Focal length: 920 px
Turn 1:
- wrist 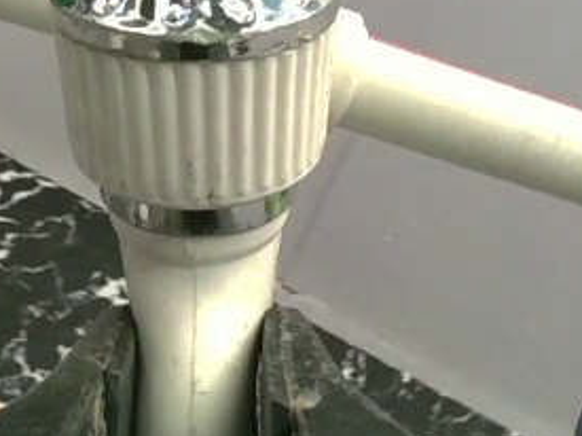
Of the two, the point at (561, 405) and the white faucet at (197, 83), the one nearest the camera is the white faucet at (197, 83).
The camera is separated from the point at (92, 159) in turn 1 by 119 mm.
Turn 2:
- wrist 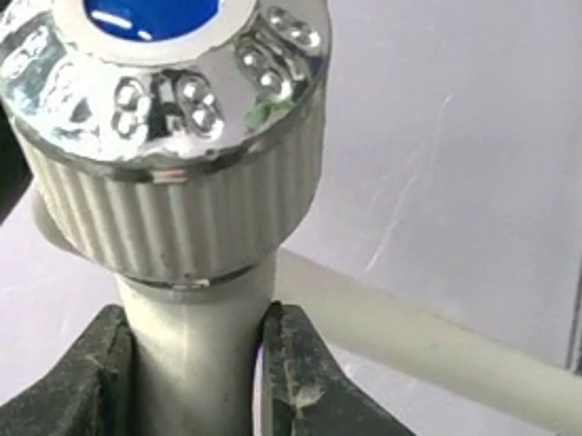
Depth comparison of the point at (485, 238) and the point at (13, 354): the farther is the point at (485, 238).
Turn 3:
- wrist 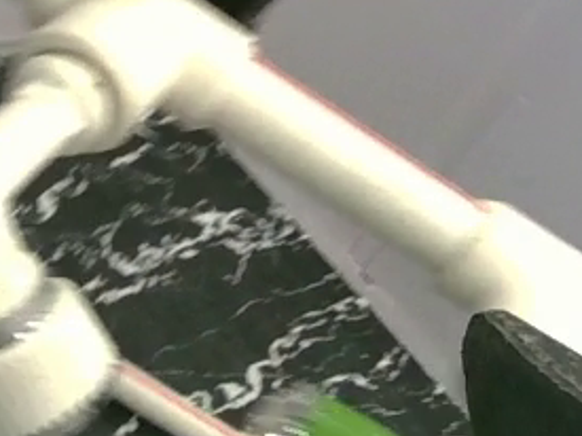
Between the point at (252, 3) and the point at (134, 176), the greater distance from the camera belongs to the point at (134, 176).
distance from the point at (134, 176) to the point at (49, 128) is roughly 599 mm
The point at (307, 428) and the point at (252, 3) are 162 mm apart.
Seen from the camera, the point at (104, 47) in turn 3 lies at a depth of 245 mm.
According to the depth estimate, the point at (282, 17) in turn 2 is 108 mm from the camera.
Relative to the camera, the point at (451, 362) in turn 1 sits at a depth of 791 mm.
